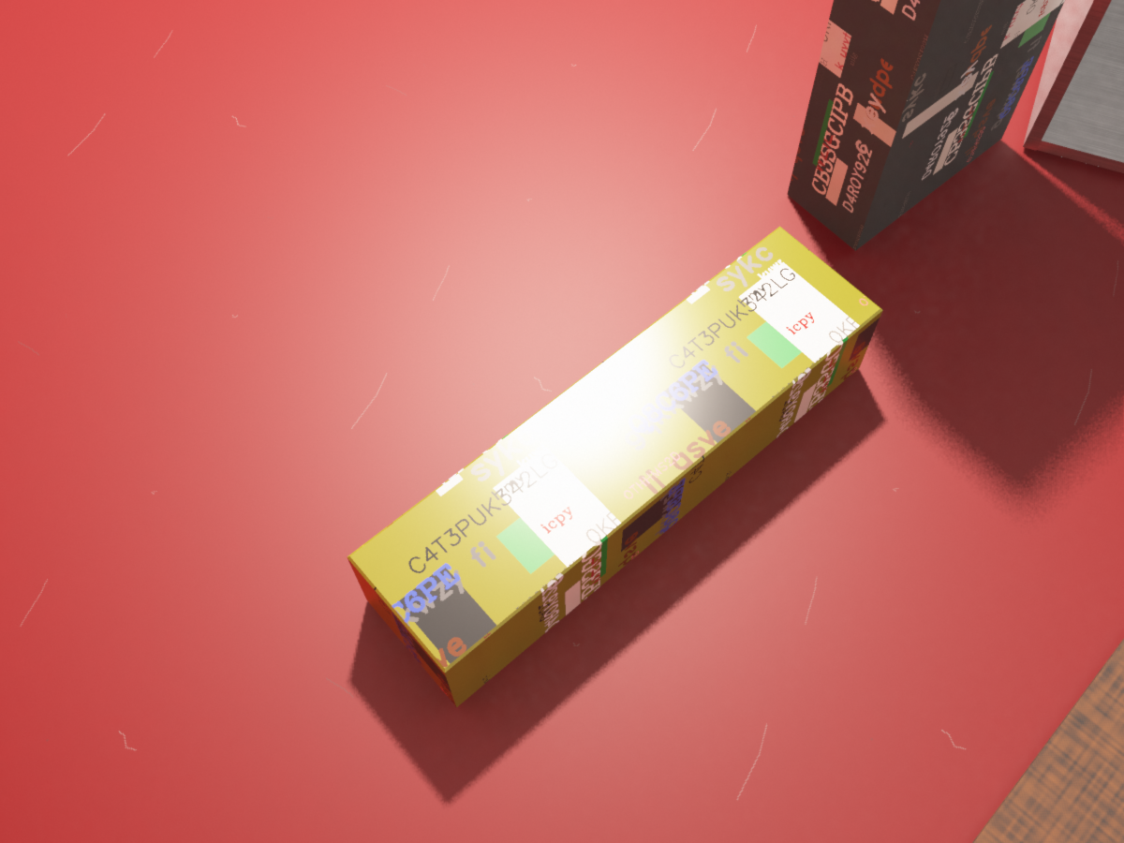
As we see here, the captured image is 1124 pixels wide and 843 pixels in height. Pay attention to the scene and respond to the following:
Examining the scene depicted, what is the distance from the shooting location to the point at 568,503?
36.0 centimetres

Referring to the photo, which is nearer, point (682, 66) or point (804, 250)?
point (804, 250)

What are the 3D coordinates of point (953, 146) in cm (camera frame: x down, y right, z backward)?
(-10.5, 15.0, -44.5)

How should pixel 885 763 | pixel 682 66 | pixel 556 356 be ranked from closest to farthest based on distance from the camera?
pixel 885 763
pixel 556 356
pixel 682 66

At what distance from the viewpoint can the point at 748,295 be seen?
39.6cm

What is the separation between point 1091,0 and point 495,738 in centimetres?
32.9

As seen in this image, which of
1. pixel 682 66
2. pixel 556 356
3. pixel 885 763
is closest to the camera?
pixel 885 763

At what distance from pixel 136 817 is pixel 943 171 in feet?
1.213

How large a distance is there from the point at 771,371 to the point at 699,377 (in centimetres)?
2.4

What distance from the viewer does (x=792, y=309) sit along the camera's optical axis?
393mm

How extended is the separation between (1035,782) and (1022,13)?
0.253 meters

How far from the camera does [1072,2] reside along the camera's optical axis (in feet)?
1.549

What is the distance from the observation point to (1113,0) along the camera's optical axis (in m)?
0.506

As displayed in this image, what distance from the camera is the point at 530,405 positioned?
42.2 cm

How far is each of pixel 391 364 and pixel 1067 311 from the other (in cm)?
25.4

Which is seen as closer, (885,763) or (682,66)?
(885,763)

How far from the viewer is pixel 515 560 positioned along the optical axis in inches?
13.82

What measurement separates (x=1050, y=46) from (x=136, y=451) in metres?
0.407

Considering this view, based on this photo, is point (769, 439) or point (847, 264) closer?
point (769, 439)

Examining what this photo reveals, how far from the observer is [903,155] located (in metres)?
0.414

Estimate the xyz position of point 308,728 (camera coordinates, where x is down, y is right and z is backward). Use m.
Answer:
(0.097, -0.080, -0.366)

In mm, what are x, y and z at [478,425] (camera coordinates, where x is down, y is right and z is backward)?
(2, -30, -418)

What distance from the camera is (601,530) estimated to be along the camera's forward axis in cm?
35.5
